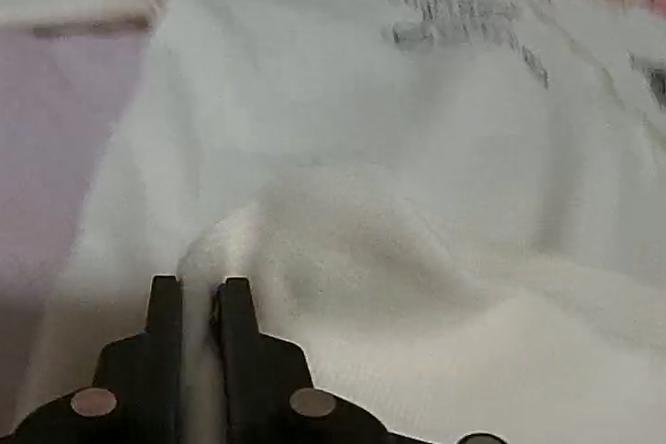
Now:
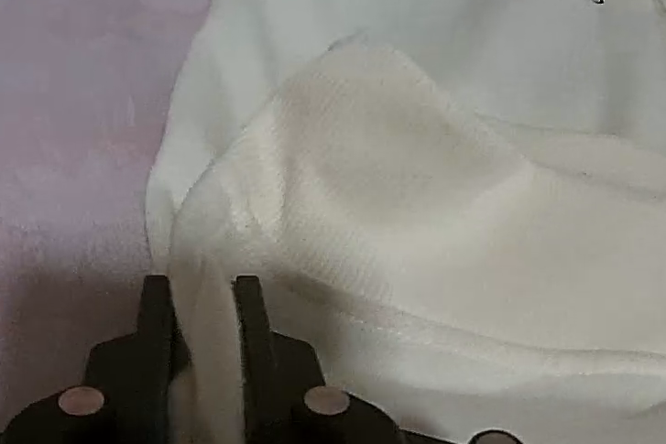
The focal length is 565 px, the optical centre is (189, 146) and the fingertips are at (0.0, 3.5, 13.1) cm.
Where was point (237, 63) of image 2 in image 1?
[157, 154]
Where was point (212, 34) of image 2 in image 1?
[133, 117]
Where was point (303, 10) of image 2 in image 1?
[235, 90]
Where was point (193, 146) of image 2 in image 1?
[105, 259]
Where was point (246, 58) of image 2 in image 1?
[167, 146]
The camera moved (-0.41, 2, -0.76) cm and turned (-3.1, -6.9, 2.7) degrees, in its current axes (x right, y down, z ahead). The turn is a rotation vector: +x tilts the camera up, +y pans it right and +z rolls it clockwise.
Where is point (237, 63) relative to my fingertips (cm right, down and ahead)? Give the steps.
Same point in image 1: (157, 154)
Lens distortion: small
Without the rotation = (157, 154) rotated by (3.1, 6.9, -2.7) degrees = (225, 123)
Parallax in y = 123 - 63 = 60 px
Pixels from centre = 123 - 146 = -23 px
Depth = (focal length · move down - pixels from centre · move ahead) / parallax = (565 · 2 - (-23) · (-0.76)) / 60 = (1130 - 17.48) / 60 = 1112.52 / 60 = 18.5 cm
Right of the camera = (x - centre x) · depth / focal length = (237 - 189) · 18.5 / 565 = 1.6 cm
Down from the camera = (y - centre y) · depth / focal length = (63 - 146) · 18.5 / 565 = -2.7 cm
From the fingertips = (right, down, depth) - fingertips = (1.6, -2.7, 18.5) - (0.0, 3.5, 13.1) = (1.6, -6.2, 5.4) cm
If I closed now, would that point be between the fingertips? no
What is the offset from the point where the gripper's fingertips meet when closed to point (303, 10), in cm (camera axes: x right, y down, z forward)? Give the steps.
Same point in image 1: (235, 90)
Lens distortion: too large to triangulate
Estimated depth ≈ 20.7 cm
Right of the camera ≈ 4.3 cm
Down from the camera ≈ -5.2 cm
From the fingertips = (right, down, depth) - fingertips = (4.3, -5.2, 20.7) - (0.0, 3.5, 13.1) = (4.3, -8.7, 7.6) cm
If I closed now, would that point be between the fingertips? no
